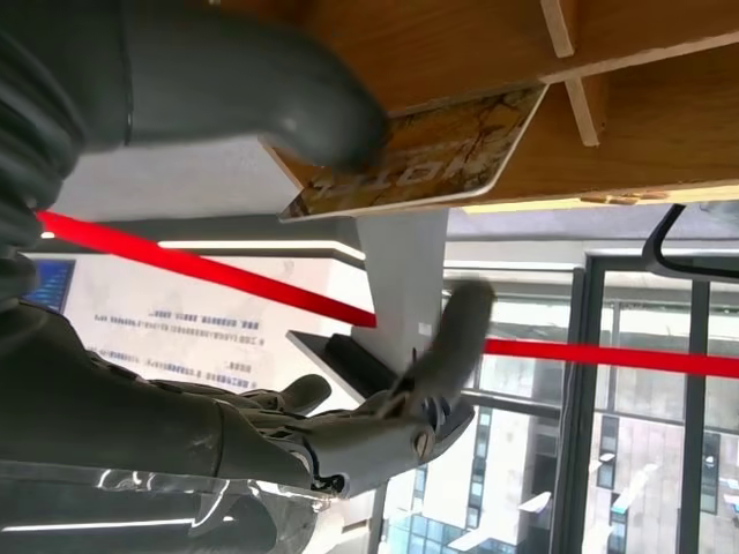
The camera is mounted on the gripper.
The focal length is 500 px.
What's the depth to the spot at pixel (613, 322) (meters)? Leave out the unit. 3.48
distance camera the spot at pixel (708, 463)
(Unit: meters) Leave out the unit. 2.92
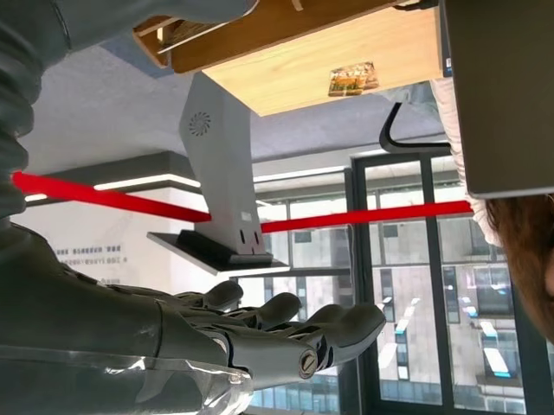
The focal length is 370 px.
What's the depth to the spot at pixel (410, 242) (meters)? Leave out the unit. 3.56
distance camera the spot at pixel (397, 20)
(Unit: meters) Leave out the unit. 0.43
